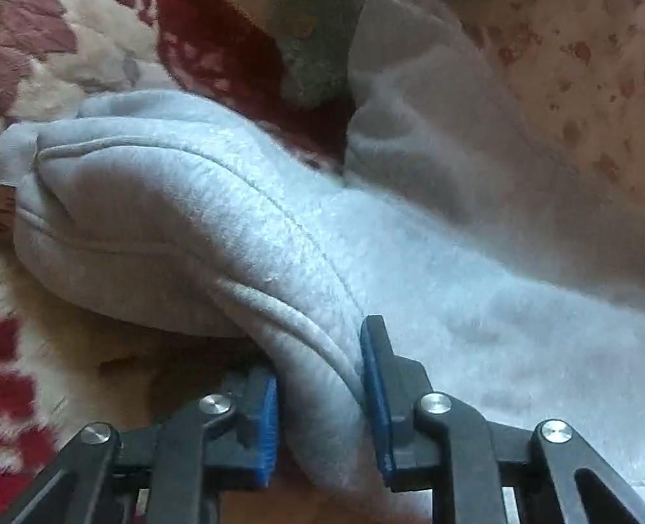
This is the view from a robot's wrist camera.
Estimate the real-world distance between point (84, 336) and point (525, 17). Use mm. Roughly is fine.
Roughly 505 mm in a straight line.
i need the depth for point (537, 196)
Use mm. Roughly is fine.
Depth: 351 mm.
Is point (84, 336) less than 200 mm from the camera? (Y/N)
Y.
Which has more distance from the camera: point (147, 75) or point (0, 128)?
The more distant is point (147, 75).
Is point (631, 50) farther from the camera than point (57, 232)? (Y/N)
Y.
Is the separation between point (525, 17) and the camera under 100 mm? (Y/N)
N.
